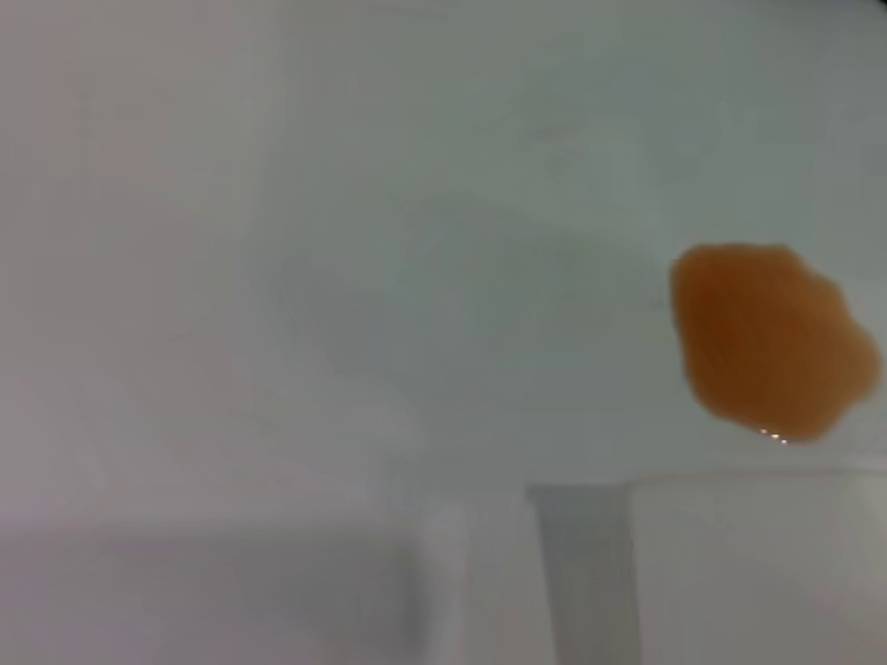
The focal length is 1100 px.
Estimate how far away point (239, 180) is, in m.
0.245
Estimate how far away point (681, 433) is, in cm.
23.8
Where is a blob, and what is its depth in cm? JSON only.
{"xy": [773, 343], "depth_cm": 25.0}
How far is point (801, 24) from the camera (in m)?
0.291
